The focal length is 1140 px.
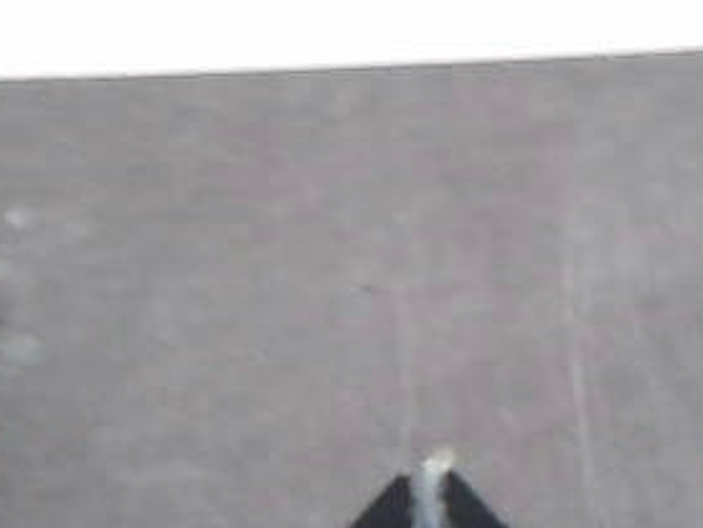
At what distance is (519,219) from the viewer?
1.873 ft

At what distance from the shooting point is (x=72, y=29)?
733 mm

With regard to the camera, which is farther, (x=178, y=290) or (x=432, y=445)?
(x=178, y=290)

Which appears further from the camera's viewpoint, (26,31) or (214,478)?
(26,31)

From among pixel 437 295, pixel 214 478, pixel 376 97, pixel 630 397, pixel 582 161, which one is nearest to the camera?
pixel 214 478

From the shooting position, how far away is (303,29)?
0.738m

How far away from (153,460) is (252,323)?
0.304 feet

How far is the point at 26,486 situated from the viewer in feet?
1.355

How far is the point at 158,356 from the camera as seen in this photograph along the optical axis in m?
0.479

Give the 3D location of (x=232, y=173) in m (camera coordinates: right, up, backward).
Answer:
(-0.064, 0.049, -0.624)

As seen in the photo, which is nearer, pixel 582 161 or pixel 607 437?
pixel 607 437

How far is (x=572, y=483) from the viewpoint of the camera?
40.3 centimetres

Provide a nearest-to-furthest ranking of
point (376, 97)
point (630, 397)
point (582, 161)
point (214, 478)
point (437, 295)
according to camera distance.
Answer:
1. point (214, 478)
2. point (630, 397)
3. point (437, 295)
4. point (582, 161)
5. point (376, 97)

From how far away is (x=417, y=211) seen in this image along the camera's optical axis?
1.908ft

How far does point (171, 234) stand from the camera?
0.566 metres

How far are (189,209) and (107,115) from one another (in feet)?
0.442

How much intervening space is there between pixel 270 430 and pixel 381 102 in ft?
1.051

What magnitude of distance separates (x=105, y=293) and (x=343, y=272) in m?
0.107

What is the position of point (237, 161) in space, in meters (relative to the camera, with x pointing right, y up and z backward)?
(-0.063, 0.057, -0.637)

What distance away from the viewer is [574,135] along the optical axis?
659 millimetres

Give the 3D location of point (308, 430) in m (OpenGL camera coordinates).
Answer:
(-0.016, -0.063, -0.435)

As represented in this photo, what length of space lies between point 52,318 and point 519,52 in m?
0.381

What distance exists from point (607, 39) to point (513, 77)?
0.072 metres
